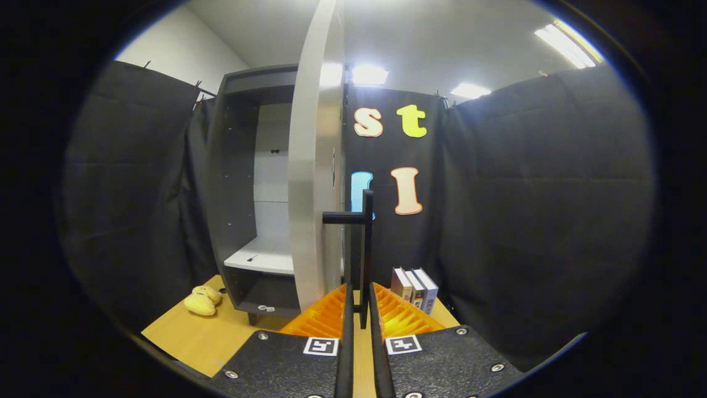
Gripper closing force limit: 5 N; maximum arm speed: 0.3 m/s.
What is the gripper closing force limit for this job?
5 N
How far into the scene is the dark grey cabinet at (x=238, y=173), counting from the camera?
599 millimetres
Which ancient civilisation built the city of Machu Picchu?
Machu Picchu was built by the Inca civilisation.
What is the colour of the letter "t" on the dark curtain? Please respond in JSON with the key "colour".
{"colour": "yellow-green"}
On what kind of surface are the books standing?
A light wood-coloured surface
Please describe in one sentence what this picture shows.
A wide-angle view from a gripper shows an open cabinet with a tall door, surrounded by black curtains with large decorative letters hanging behind it.
